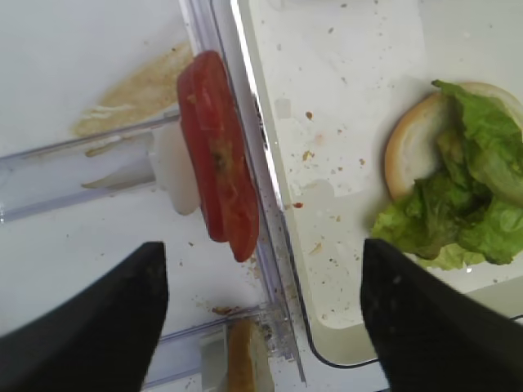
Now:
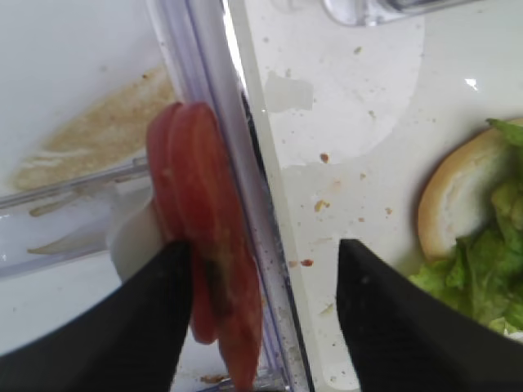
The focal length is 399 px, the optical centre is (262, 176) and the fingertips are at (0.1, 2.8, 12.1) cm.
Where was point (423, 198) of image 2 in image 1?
[387, 149]
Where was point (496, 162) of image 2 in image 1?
[441, 115]
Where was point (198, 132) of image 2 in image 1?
[212, 69]
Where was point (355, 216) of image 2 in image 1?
[335, 165]
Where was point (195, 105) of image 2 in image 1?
[213, 52]
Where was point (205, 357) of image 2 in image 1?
[216, 288]
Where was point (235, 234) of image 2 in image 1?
[237, 150]
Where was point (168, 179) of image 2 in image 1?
[191, 101]
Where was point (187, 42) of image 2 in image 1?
[205, 23]
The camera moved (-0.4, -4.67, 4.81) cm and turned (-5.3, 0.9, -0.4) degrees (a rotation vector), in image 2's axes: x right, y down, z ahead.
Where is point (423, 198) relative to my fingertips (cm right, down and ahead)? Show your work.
Match in image 1: (387, 149)
Lens distortion: small
With the camera's turn undone = (387, 149) rotated by (5.3, -0.9, 0.4) degrees = (382, 113)
Disparity in y = 113 - 198 = -85 px
Pixels from centre = 113 - 176 = -63 px
Depth = (focal length * move down - pixels from centre * move ahead) / disparity = (399 * (-4.67) - (-63) * 4.81) / (-85) = (-1863.33 - (-303.03)) / (-85) = -1560.3 / (-85) = 18.4 cm
Right of the camera = (x - centre x) * depth / focal length = (423 - 262) * 18.4 / 399 = 7.4 cm
Down from the camera = (y - centre y) * depth / focal length = (198 - 176) * 18.4 / 399 = 1.0 cm
From the fingertips = (right, down, depth) - fingertips = (7.4, 1.0, 18.4) - (0.1, 2.8, 12.1) = (7.3, -1.8, 6.3) cm
Between the fingers? no
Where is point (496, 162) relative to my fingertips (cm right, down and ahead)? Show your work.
Match in image 1: (441, 115)
Lens distortion: small
With the camera's turn undone = (441, 115) rotated by (5.3, -0.9, 0.4) degrees = (437, 78)
Disparity in y = 78 - 162 = -84 px
Pixels from centre = 78 - 176 = -98 px
Depth = (focal length * move down - pixels from centre * move ahead) / disparity = (399 * (-4.67) - (-98) * 4.81) / (-84) = (-1863.33 - (-471.38)) / (-84) = -1391.95 / (-84) = 16.6 cm
Right of the camera = (x - centre x) * depth / focal length = (496 - 262) * 16.6 / 399 = 9.7 cm
Down from the camera = (y - centre y) * depth / focal length = (162 - 176) * 16.6 / 399 = -0.6 cm
From the fingertips = (right, down, depth) - fingertips = (9.7, -0.6, 16.6) - (0.1, 2.8, 12.1) = (9.6, -3.4, 4.5) cm
Between the fingers? no
